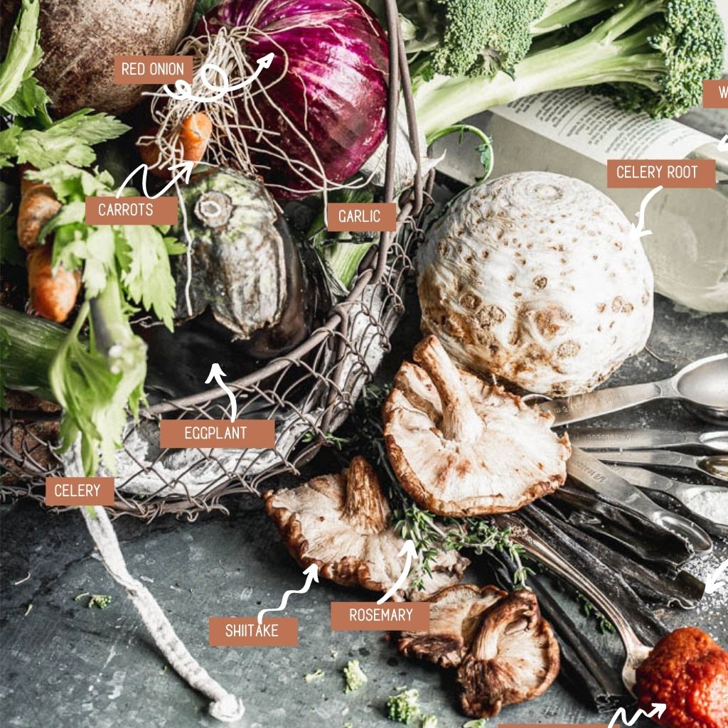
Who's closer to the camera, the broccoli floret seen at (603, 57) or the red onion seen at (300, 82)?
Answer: Looks like the red onion.
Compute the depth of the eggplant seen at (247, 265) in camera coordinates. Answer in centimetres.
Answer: I'd estimate 67.1 centimetres.
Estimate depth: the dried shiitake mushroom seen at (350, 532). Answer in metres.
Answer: Approximately 0.690 metres.
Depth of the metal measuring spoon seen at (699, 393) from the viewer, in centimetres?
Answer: That's 78.1 centimetres.
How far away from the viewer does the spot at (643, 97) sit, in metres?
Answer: Approximately 0.900 metres.
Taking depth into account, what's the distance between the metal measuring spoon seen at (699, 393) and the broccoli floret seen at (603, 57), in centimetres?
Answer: approx 19.1 centimetres
